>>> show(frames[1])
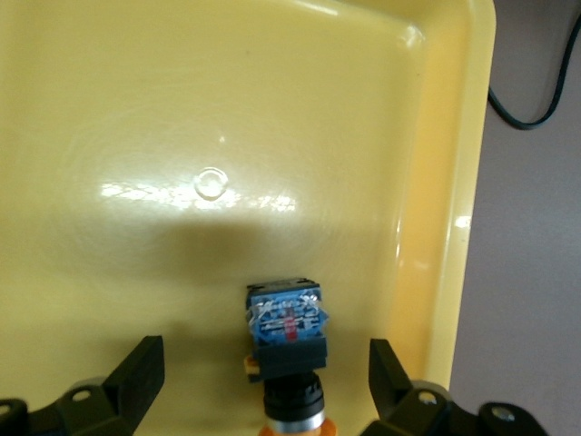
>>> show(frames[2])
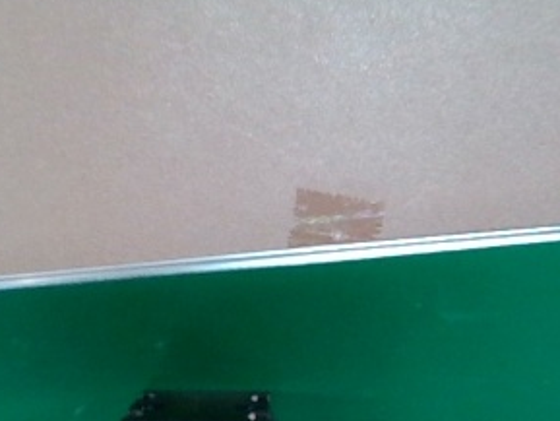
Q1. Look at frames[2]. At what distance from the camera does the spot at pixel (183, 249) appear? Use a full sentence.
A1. From where the picture was taken, the spot at pixel (183, 249) is about 0.25 meters away.

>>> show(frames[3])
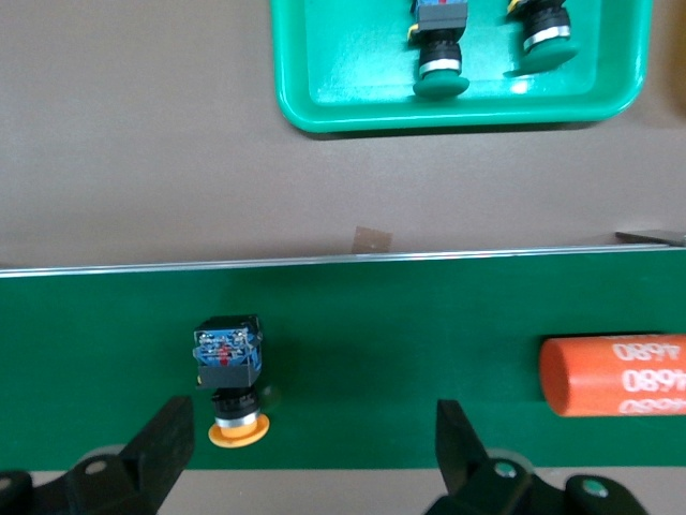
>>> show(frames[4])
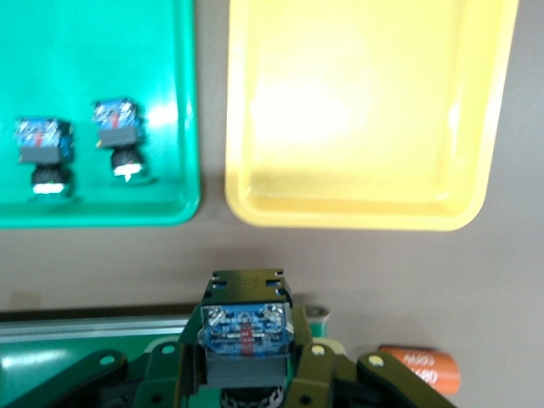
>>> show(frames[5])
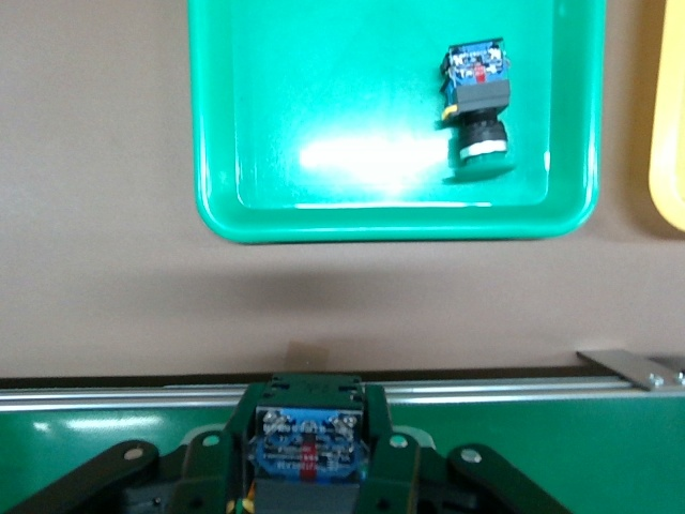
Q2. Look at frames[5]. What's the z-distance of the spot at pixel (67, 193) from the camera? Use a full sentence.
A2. The estimated depth of the spot at pixel (67, 193) from the camera is 0.29 meters.

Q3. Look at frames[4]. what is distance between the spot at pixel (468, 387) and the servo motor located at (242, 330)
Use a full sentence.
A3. distance from the spot at pixel (468, 387) to the servo motor located at (242, 330) is roughly 0.43 meters

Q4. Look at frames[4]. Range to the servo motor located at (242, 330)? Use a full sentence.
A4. The servo motor located at (242, 330) appears at a camera distance of 0.13 meters.

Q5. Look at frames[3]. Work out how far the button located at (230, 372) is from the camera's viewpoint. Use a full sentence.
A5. Judging by eye, the button located at (230, 372) is 0.25 meters from the camera.

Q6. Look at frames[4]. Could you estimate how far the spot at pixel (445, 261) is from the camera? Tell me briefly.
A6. The depth of the spot at pixel (445, 261) is 0.38 meters.

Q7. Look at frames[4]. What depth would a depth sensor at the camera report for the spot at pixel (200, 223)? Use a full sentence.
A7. The photo places the spot at pixel (200, 223) at a depth of 0.34 meters.

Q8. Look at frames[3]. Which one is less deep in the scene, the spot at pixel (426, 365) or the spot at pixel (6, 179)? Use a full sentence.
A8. Looking at the spot at pixel (426, 365) and the spot at pixel (6, 179), the camera sits closer to the spot at pixel (426, 365).

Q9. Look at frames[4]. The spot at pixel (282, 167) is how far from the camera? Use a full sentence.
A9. The range from the camera to the spot at pixel (282, 167) is 0.34 meters.

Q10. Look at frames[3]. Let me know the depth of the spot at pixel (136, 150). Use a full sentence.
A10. The photo places the spot at pixel (136, 150) at a depth of 0.33 meters.

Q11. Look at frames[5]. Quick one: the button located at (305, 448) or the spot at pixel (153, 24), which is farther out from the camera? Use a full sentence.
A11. For the spot at pixel (153, 24) versus the button located at (305, 448), the deeper object is the spot at pixel (153, 24).

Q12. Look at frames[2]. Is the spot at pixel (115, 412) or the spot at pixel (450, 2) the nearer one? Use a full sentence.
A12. Between the spot at pixel (115, 412) and the spot at pixel (450, 2), the one that comes first in depth is the spot at pixel (115, 412).

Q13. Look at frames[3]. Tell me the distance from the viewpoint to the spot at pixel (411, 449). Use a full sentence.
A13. From the lens, the spot at pixel (411, 449) is about 0.28 meters away.

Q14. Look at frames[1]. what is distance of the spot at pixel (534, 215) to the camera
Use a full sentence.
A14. The range from the camera to the spot at pixel (534, 215) is 0.22 meters.

